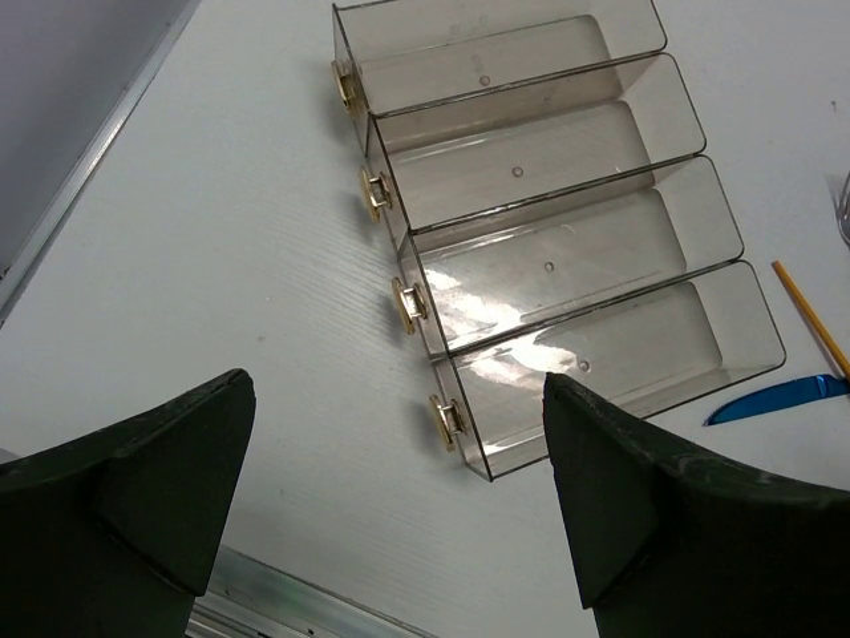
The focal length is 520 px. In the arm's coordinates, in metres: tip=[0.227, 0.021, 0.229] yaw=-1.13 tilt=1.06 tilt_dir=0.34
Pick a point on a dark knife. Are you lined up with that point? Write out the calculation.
Dark knife: at (786, 395)
Where the gripper would land if it went straight down: (355, 399)
Offset right in the picture ~ 0.341 m
Offset up in the picture ~ 0.004 m
Picture right, in the arm's axes = (cos(yaw), sin(yaw)) = (cos(-1.13), sin(-1.13)) = (0.427, -0.904)
Picture up, in the arm's axes = (-sin(yaw), cos(yaw)) = (0.904, 0.427)
Move = offset right * picture right + offset up * picture up = 0.341 * (0.427, -0.904) + 0.004 * (0.904, 0.427) = (0.149, -0.307) m
New position = tip + move = (0.227, 0.021) + (0.149, -0.307) = (0.376, -0.286) m
Distance to move = sqrt(0.149**2 + (-0.307)**2) = 0.341 m
Lined up (within 0.02 m)? 0.341 >= 0.02, so no
